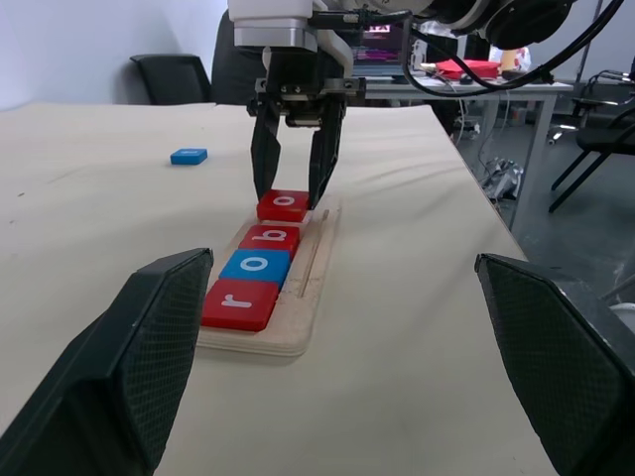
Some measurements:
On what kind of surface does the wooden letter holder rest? A pale, light-coloured tabletop
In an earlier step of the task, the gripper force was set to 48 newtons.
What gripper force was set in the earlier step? 48 newtons
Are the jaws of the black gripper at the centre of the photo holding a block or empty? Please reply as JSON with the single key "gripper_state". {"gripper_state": "holding a block"}
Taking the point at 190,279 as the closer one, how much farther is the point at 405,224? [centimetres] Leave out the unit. 18.5
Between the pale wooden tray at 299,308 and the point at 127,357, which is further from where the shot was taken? pale wooden tray at 299,308
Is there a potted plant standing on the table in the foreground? No, there is no potted plant on the table.
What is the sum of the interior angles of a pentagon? 540 degrees
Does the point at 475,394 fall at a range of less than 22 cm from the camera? yes
